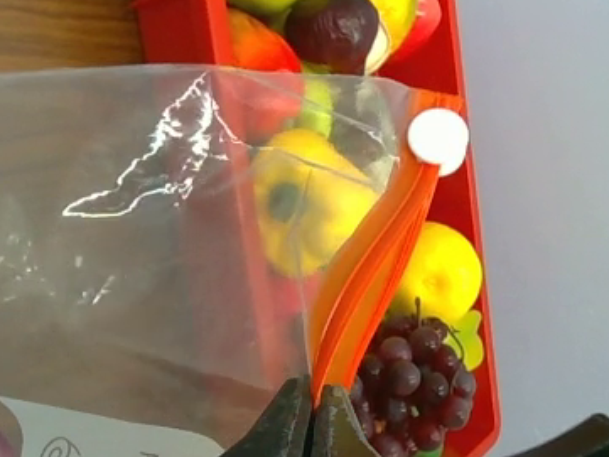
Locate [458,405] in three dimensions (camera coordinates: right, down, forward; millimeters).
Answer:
(94, 109, 391)

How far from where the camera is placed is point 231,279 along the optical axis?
0.359 metres

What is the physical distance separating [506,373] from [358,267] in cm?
56.9

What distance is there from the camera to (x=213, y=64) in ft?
1.124

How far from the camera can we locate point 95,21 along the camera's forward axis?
1.242ft

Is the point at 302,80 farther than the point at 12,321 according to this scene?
Yes

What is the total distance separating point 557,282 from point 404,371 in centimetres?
30.3

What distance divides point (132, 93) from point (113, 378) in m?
0.149

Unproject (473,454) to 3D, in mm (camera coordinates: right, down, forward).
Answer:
(142, 191, 533)

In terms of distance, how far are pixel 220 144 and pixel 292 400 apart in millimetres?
248

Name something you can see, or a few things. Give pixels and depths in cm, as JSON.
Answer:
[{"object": "zipper", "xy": [366, 268], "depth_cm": 14.5}]

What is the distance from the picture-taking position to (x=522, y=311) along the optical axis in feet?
2.102

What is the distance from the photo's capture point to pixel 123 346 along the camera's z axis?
1.133 feet

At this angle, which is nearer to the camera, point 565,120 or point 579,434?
point 579,434

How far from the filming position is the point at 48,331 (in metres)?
0.333

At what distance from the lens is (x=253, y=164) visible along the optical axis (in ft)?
1.167

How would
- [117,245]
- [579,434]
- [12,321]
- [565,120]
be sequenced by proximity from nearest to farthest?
[579,434] < [12,321] < [117,245] < [565,120]

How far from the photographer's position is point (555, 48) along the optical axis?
1.922 ft
